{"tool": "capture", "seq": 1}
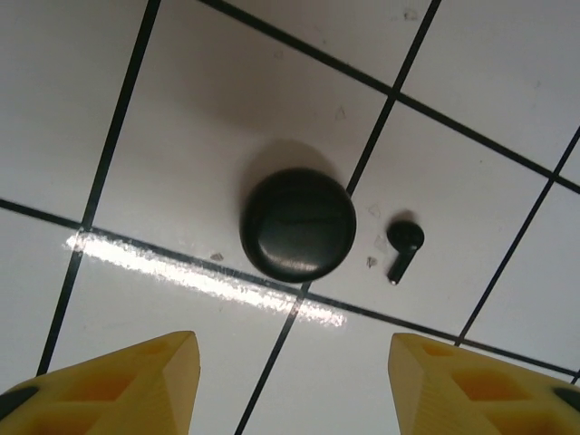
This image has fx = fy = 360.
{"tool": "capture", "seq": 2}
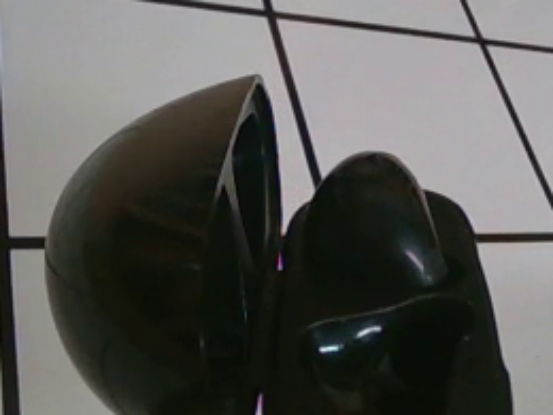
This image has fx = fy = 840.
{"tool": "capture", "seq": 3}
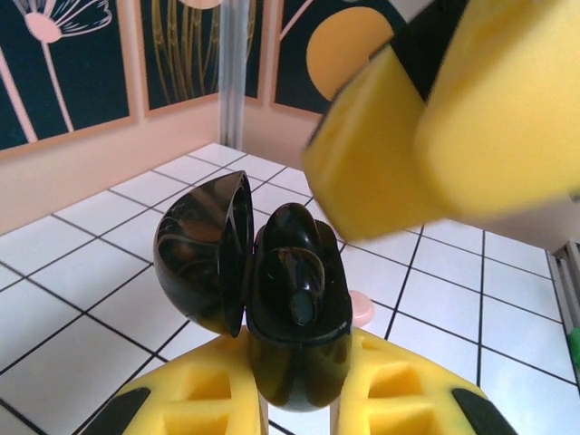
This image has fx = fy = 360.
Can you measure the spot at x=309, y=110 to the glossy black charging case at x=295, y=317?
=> About 29.6 inches.
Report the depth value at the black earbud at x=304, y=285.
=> About 2.4 inches.
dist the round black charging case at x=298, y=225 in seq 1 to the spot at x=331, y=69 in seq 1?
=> About 2.6 inches.
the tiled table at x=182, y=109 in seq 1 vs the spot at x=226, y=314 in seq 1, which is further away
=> The spot at x=226, y=314 in seq 1.
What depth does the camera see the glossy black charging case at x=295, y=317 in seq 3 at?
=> About 2.4 inches.
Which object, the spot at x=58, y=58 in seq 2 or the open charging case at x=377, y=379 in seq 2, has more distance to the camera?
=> The spot at x=58, y=58 in seq 2.
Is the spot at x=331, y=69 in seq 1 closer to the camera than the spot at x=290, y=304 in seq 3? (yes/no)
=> No.
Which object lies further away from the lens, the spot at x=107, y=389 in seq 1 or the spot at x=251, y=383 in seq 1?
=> The spot at x=251, y=383 in seq 1.
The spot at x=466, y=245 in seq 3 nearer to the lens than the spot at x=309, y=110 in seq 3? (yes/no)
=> Yes.
